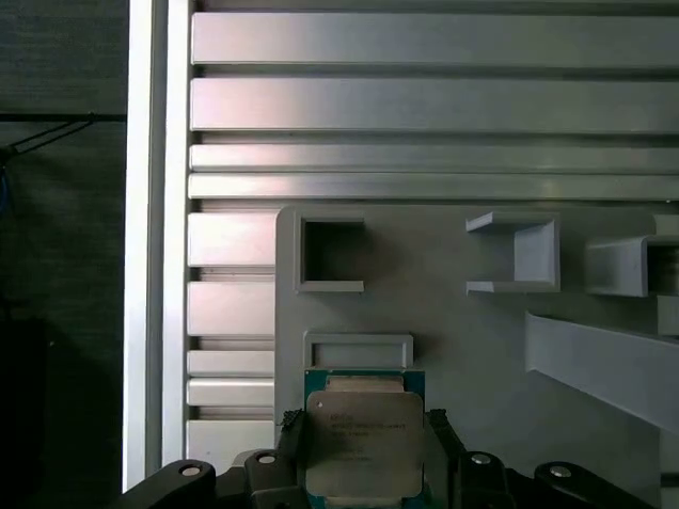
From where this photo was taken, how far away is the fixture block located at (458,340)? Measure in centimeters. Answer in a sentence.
The range from the camera to the fixture block located at (458,340) is 23.7 cm.
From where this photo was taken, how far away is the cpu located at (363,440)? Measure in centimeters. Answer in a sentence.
The range from the camera to the cpu located at (363,440) is 15.0 cm.
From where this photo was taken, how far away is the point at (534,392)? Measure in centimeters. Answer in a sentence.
The range from the camera to the point at (534,392) is 23.6 cm.
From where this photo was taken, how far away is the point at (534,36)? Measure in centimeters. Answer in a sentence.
The range from the camera to the point at (534,36) is 25.1 cm.
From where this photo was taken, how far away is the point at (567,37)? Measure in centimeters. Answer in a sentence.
The range from the camera to the point at (567,37) is 25.1 cm.
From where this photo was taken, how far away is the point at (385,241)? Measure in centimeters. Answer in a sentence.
The range from the camera to the point at (385,241) is 23.9 cm.
